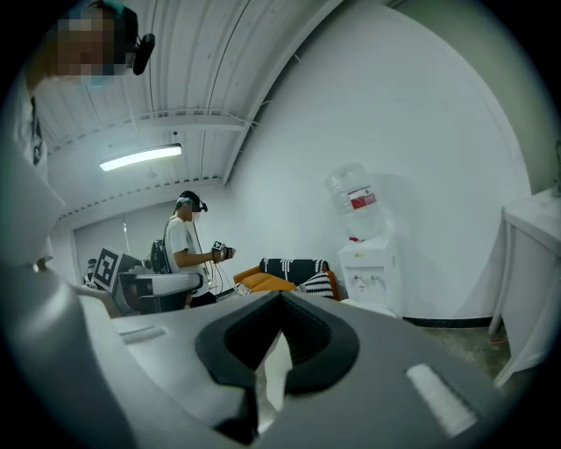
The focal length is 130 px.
the spot at pixel (235, 161) z distance from camera (cm): 259
sensor-to-spot at pixel (220, 273) distance (cm): 284
depth reading for the spot at pixel (323, 147) (cm): 102
depth reading for the spot at pixel (222, 288) (cm): 278
the spot at pixel (331, 294) depth (cm): 109
depth reading for the spot at pixel (168, 184) (cm): 248
the spot at pixel (223, 160) distance to camera (cm): 256
spatial distance the spot at pixel (331, 294) to the spot at pixel (223, 160) (cm): 304
